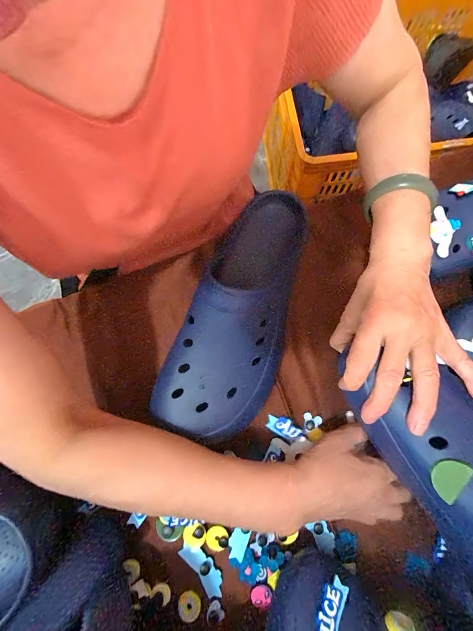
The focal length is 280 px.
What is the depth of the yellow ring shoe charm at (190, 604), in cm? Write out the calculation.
Endpoints: (189, 590), (189, 623)
Real span ≈ 3.5 cm
Apparent span = 623 − 590 = 33 px
Depth = focal length × real span ÷ apparent span = 280 × 3.5 ÷ 33 = 29.7 cm
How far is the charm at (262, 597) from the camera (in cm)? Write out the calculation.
Endpoints: (262, 584), (262, 610)
Real span ≈ 2.7 cm
Apparent span = 610 − 584 = 26 px
Depth = focal length × real span ÷ apparent span = 280 × 2.7 ÷ 26 = 29.1 cm
